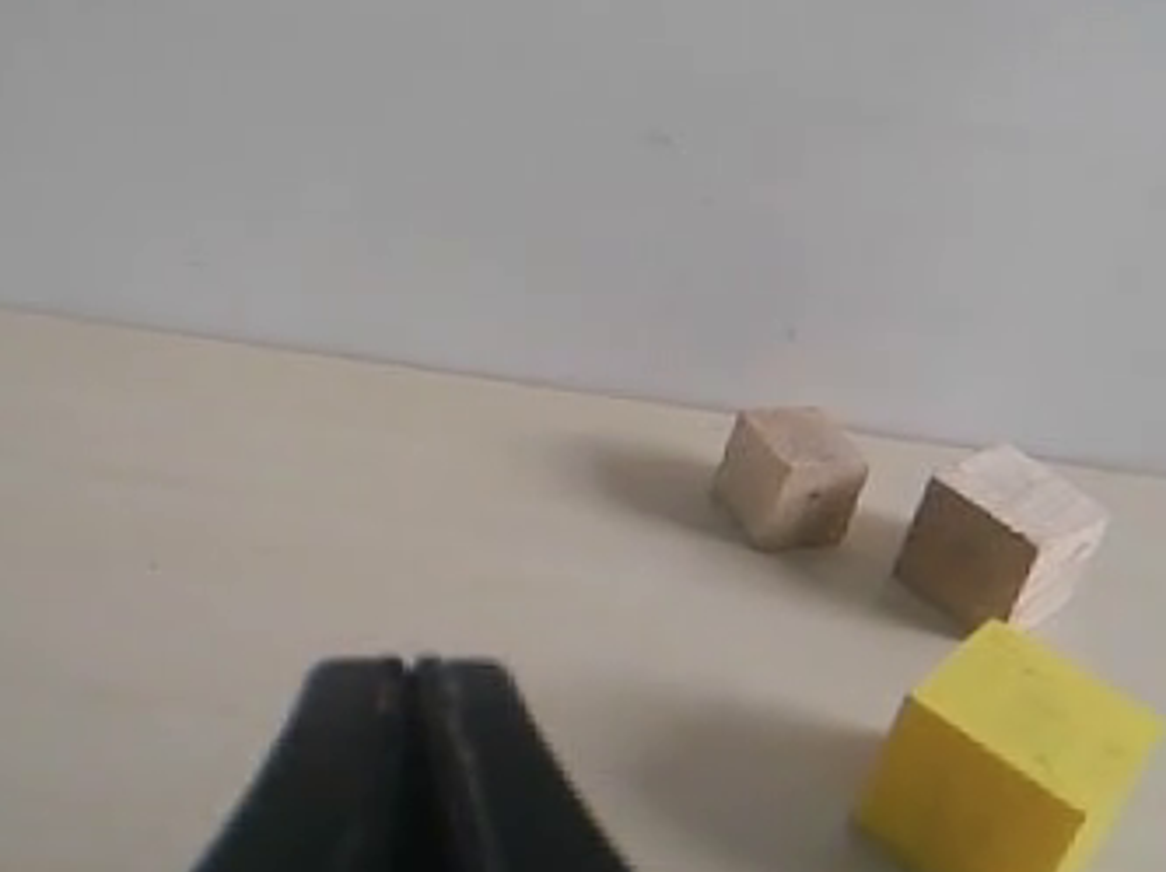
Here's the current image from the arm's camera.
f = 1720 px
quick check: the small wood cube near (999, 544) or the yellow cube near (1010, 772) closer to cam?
the yellow cube
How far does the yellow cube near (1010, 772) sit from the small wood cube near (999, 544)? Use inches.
5.7 inches
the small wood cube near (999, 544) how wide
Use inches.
2.7 inches
